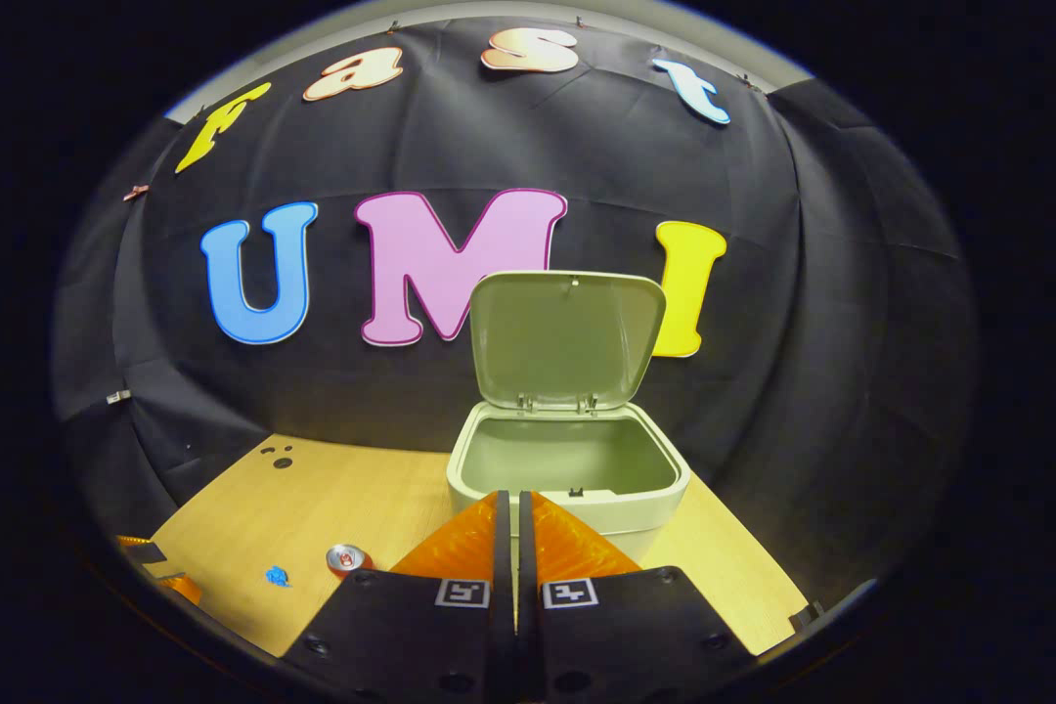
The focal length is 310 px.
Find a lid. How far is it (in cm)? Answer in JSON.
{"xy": [566, 324], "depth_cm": 30.5}
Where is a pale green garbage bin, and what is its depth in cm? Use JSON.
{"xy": [557, 436], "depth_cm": 37.6}
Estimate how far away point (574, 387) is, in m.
0.358
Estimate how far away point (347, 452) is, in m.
0.700
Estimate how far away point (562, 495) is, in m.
0.207
